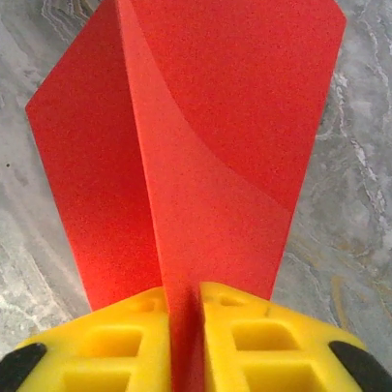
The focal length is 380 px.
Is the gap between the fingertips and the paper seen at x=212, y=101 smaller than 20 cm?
yep
